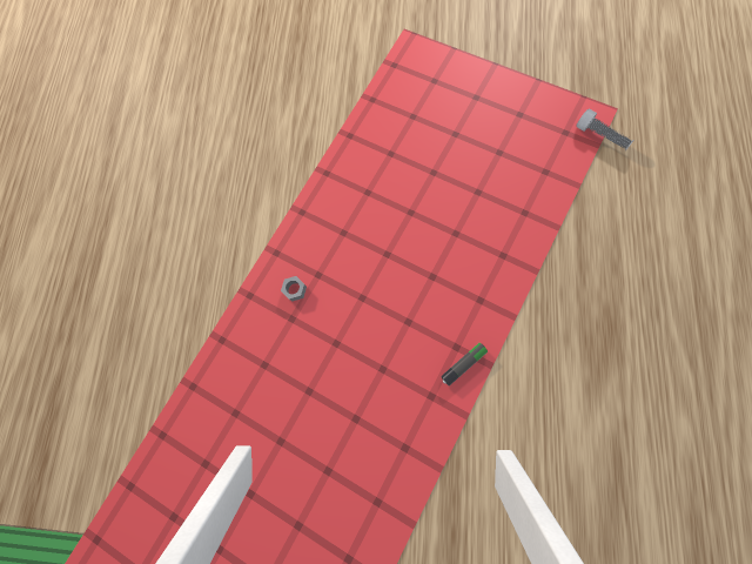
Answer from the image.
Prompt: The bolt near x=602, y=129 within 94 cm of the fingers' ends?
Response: yes

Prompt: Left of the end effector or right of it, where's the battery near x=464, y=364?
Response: right

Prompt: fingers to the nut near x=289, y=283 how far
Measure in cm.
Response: 29.9

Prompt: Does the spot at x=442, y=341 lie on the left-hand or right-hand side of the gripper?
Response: right

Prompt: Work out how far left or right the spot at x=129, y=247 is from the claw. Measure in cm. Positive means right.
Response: -24.3

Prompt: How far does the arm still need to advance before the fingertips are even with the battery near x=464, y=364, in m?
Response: 0.244

